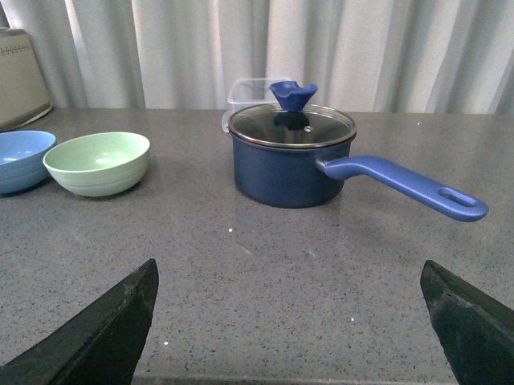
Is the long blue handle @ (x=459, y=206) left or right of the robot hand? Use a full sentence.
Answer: For alignment with the long blue handle @ (x=459, y=206), the direction of travel is right.
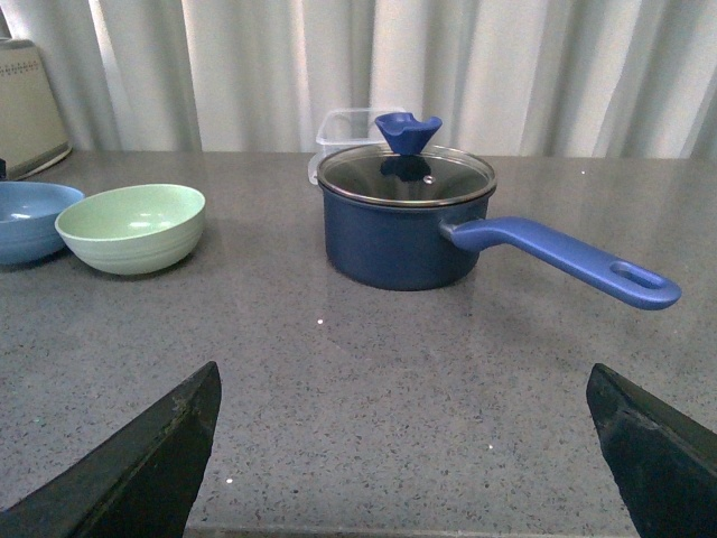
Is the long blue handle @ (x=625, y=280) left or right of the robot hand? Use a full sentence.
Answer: For alignment with the long blue handle @ (x=625, y=280), the direction of travel is right.
